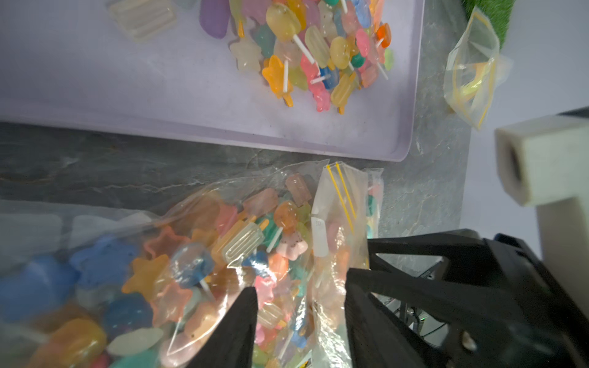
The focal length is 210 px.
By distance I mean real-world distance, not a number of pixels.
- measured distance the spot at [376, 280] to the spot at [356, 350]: 39 mm.
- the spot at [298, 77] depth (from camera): 153 mm.
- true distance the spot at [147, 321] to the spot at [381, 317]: 109 mm.
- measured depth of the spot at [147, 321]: 101 mm.
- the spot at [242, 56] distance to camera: 133 mm.
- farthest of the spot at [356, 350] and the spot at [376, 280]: The spot at [376, 280].
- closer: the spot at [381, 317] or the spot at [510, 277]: The spot at [381, 317].
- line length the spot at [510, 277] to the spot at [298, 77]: 161 mm.
